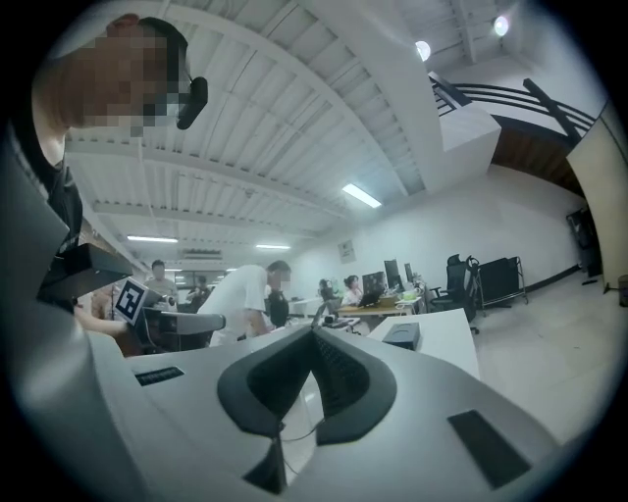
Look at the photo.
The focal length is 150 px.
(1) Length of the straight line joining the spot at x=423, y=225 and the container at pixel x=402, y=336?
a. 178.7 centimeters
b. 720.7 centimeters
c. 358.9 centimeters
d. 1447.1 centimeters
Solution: c
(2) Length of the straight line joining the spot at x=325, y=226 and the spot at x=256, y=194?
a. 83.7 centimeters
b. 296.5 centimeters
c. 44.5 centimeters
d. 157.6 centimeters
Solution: b
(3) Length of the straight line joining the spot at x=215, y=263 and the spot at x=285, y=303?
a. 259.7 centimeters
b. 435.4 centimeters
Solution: b
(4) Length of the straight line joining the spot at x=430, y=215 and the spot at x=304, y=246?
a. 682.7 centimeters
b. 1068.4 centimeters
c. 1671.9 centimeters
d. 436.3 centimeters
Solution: d
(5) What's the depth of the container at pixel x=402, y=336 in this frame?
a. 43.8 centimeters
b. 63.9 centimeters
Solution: b
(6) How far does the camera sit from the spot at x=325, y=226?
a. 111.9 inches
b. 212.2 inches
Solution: b
